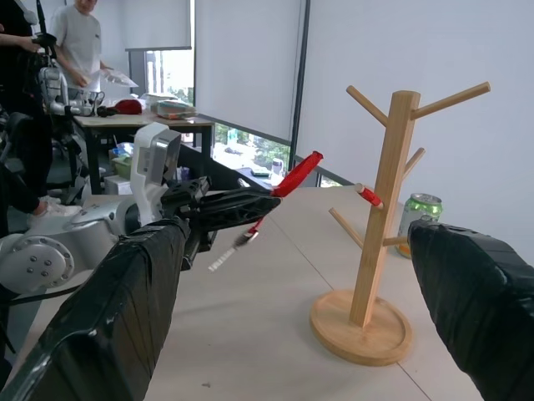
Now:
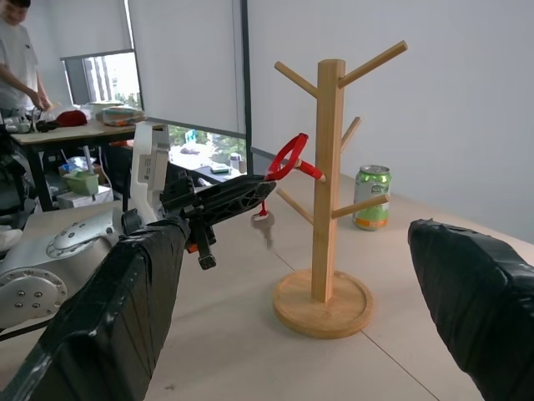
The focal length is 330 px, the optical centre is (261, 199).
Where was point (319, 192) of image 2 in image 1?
[374, 218]
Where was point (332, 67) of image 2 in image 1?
[407, 98]
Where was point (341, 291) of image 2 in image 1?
[380, 319]
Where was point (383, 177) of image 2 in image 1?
[434, 208]
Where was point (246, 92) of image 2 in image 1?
[298, 101]
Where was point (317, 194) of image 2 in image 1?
[371, 220]
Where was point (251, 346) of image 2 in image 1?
[285, 358]
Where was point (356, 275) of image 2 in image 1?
[395, 303]
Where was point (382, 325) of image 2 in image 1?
[419, 360]
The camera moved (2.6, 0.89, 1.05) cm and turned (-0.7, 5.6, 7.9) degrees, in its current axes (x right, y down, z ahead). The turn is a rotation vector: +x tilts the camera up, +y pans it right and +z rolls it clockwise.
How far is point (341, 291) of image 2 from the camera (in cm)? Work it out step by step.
In image 1: (380, 319)
Lens distortion: small
With the camera's turn undone = (380, 319) rotated by (0.7, -5.6, -7.9) degrees = (359, 296)
Shift in x = 359 - 341 = 18 px
Pixels from centre = 359 - 261 = 98 px
Depth = (focal length * move right - pixels from centre * move ahead) / shift = (330 * 2.6 - 98 * 1.05) / 18 = (858 - 102.9) / 18 = 755.1 / 18 = 42.0 cm
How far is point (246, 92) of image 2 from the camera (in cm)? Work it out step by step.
In image 1: (298, 101)
Lens distortion: small
With the camera's turn undone = (298, 101) rotated by (0.7, -5.6, -7.9) degrees = (252, 95)
Shift in x = 252 - 246 = 6 px, too small to triangulate
Estimated depth ~ 138.3 cm
